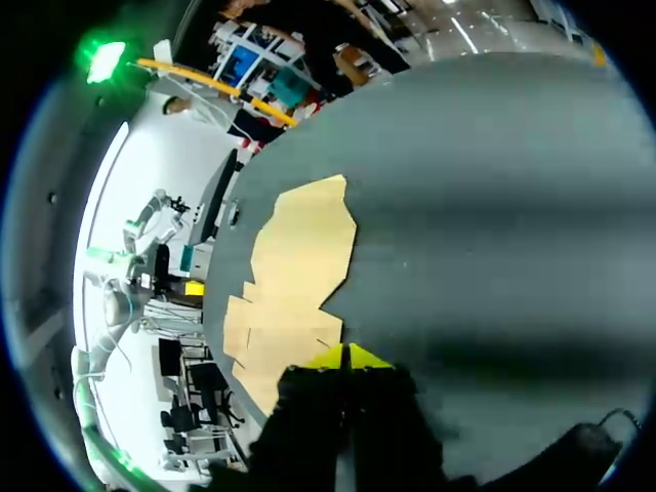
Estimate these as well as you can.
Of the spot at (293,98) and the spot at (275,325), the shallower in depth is the spot at (275,325).
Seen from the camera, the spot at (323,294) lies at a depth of 25.7 centimetres.
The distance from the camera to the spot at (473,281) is 14.8 centimetres.
